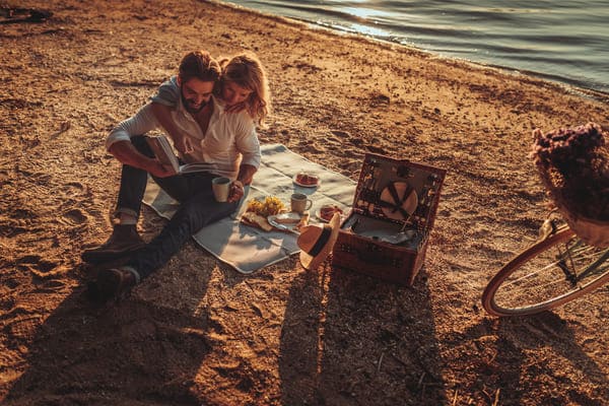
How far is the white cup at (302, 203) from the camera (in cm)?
466.0
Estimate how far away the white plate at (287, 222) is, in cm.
457.0
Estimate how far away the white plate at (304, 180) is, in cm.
531.1
